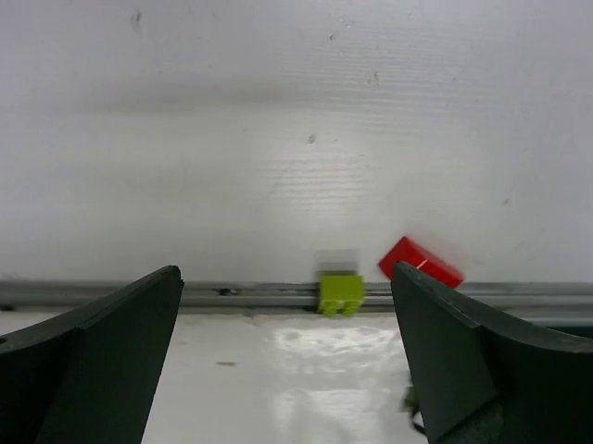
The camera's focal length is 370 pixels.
Prompt: how far away is the spot at pixel (393, 117) from the camera in this shot
[centimetres]
Response: ~23.2 cm

Prompt: Find the depth of the spot at pixel (531, 105). [centimetres]
Response: ~23.2 cm

Prompt: Depth to the spot at pixel (564, 132), please. [centimetres]
Response: ~24.1 cm

